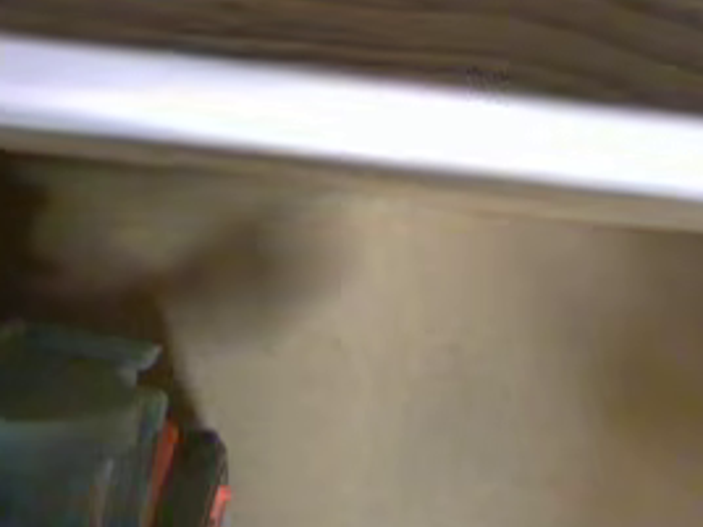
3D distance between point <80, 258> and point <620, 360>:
8.9 cm.
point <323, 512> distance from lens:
13.9 cm.
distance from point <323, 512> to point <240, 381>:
2.6 cm.
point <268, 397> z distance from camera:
13.7 cm.
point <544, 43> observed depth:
13.6 cm.
